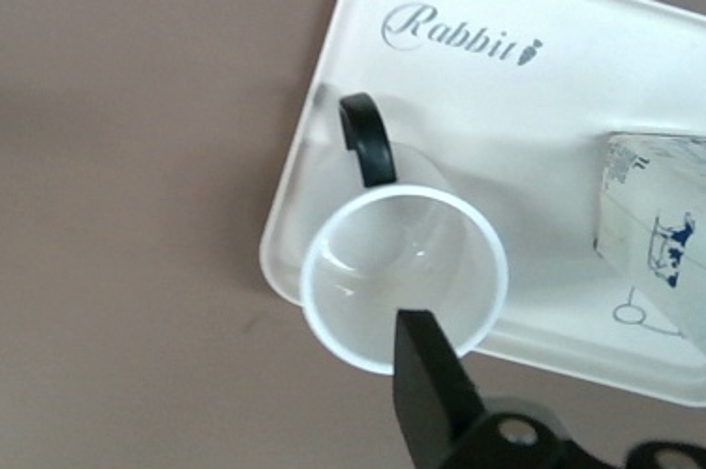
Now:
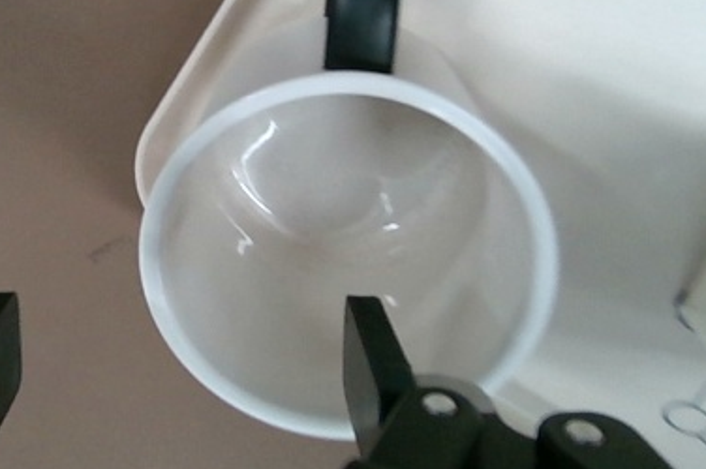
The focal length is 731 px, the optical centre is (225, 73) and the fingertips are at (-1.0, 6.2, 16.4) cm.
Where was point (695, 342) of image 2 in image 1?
[610, 266]
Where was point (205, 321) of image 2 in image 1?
[348, 338]
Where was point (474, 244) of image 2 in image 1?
[465, 252]
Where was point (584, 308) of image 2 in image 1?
[544, 266]
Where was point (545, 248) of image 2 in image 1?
[498, 251]
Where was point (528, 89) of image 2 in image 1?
[468, 152]
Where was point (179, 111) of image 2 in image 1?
[279, 226]
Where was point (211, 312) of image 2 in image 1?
[346, 332]
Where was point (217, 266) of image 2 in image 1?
[338, 308]
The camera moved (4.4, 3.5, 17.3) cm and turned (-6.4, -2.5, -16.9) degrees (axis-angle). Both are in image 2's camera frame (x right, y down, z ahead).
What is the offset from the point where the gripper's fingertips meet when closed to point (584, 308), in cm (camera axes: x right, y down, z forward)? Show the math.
Same point in image 1: (544, 266)
Lens distortion: small
Corrected for the turn = (544, 266) rotated by (6.4, 2.5, 16.9) degrees = (514, 272)
Shift in x = 514 - 584 = -70 px
Pixels from centre = 514 - 225 = 289 px
Depth = (focal length * move right - pixels from centre * move ahead) / shift = (731 * 4.4 - 289 * 17.3) / (-70) = (3216.4 - 4999.7) / (-70) = -1783.3 / (-70) = 25.5 cm
Right of the camera ≈ 12.6 cm
Down from the camera ≈ 8.3 cm
Offset = (right, down, depth) - fingertips = (12.6, 8.3, 25.5) - (-1.0, 6.2, 16.4) = (13.6, 2.1, 9.1) cm
Between the fingers? no
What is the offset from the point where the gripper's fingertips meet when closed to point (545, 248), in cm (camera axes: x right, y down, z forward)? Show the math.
Same point in image 1: (498, 251)
Lens distortion: small
Corrected for the turn = (498, 251) rotated by (6.4, 2.5, 16.9) degrees = (475, 245)
Shift in x = 475 - 545 = -70 px
Pixels from centre = 475 - 225 = 250 px
Depth = (focal length * move right - pixels from centre * move ahead) / shift = (731 * 4.4 - 250 * 17.3) / (-70) = (3216.4 - 4325) / (-70) = -1108.6 / (-70) = 15.8 cm
Right of the camera = (x - centre x) * depth / focal length = (545 - 225) * 15.8 / 731 = 6.9 cm
Down from the camera = (y - centre y) * depth / focal length = (248 - 73) * 15.8 / 731 = 3.8 cm
Offset = (right, down, depth) - fingertips = (6.9, 3.8, 15.8) - (-1.0, 6.2, 16.4) = (7.9, -2.4, -0.6) cm
Between the fingers? no
